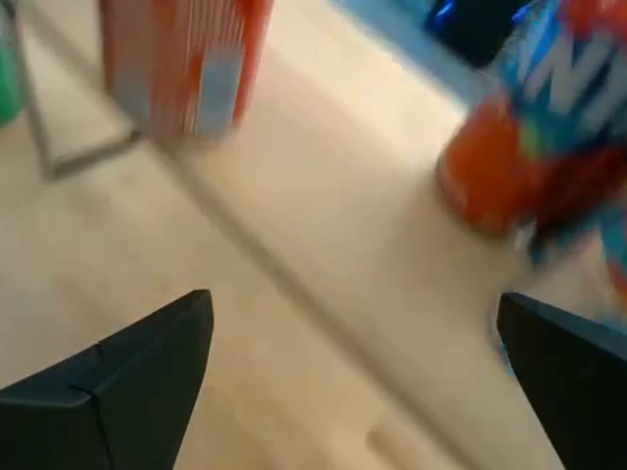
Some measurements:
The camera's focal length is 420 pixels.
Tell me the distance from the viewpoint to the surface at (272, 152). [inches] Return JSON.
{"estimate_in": 8.2}
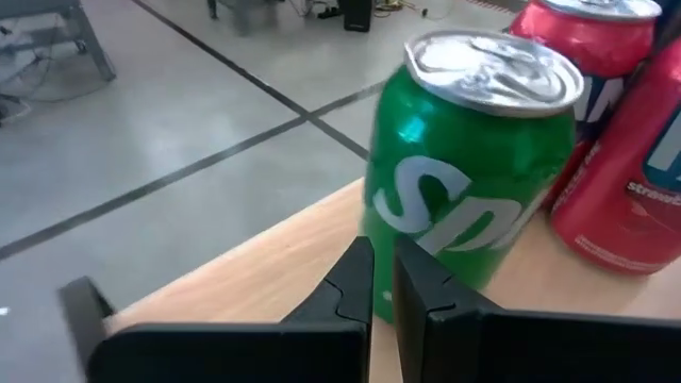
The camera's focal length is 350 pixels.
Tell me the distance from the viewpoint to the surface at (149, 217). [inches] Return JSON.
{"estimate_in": 57.4}
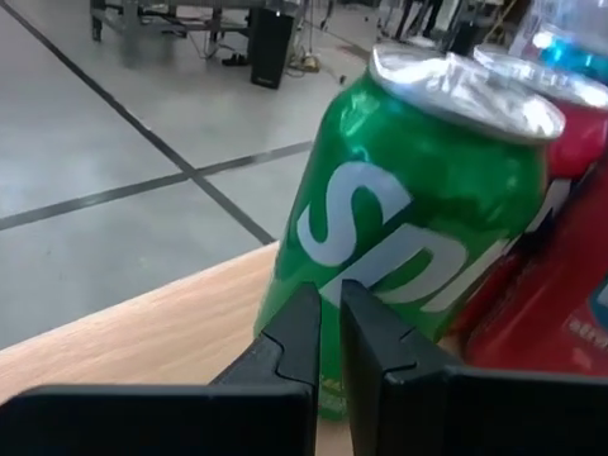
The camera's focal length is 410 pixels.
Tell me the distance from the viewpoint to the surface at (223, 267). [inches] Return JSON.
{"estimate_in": 8.0}
